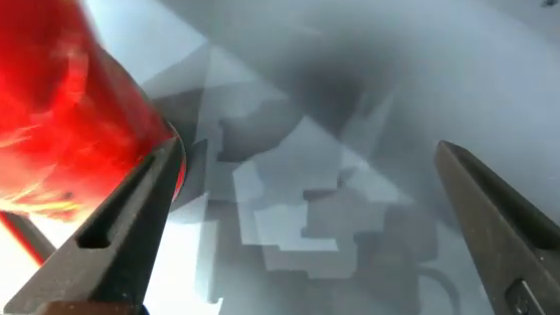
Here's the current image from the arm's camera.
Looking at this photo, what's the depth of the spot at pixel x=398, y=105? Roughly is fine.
around 21 centimeters
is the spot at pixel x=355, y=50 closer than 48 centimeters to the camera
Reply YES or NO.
YES
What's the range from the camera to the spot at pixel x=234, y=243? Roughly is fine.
around 17 centimeters
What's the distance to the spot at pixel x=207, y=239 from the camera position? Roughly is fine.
around 17 centimeters
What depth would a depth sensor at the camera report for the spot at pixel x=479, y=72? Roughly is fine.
around 22 centimeters
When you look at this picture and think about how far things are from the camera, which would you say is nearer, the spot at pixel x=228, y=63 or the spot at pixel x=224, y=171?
the spot at pixel x=224, y=171
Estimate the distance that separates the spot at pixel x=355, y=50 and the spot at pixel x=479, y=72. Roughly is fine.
around 9 centimeters
